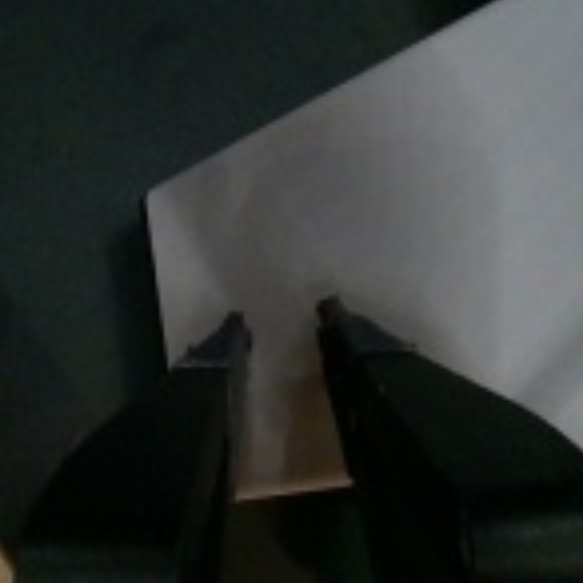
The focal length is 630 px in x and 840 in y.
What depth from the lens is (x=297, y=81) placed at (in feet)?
0.68

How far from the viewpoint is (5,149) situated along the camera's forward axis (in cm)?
17.2

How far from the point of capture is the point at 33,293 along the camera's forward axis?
17.3 centimetres

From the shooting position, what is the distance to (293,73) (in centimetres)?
20.7

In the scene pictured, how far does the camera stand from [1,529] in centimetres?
16.7

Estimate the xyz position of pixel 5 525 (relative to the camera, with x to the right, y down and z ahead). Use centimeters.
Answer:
(-7.8, 4.8, 16.8)

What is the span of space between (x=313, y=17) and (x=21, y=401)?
13.1 cm

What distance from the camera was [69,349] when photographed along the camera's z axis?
17.6cm

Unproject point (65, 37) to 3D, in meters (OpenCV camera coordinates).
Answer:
(-0.067, -0.057, 0.180)

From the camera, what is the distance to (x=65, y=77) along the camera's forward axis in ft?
0.59

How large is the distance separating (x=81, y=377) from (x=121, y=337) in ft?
0.05

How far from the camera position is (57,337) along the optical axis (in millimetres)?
175

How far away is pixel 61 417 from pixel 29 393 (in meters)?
0.01

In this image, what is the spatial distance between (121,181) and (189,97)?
0.03 metres

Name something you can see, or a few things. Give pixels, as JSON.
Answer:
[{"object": "cleaver", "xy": [465, 193]}]
